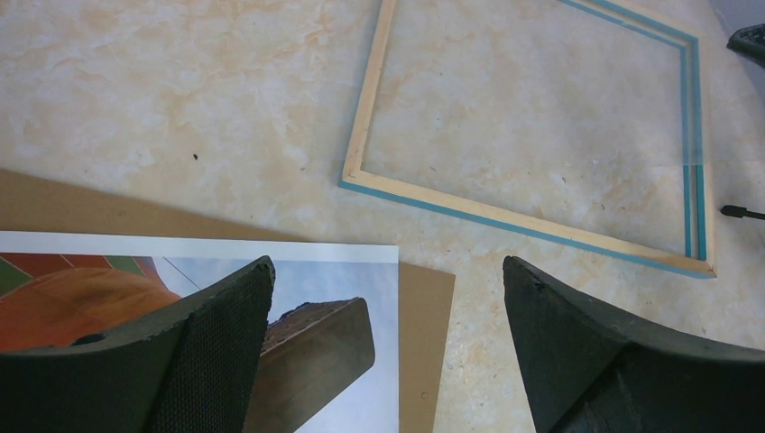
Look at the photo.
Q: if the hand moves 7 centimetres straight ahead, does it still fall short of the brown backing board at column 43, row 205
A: yes
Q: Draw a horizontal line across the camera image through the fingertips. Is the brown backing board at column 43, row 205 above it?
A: yes
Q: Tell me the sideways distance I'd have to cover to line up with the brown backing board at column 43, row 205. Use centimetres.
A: left by 27.1 centimetres
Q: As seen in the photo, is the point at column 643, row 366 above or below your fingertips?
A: below
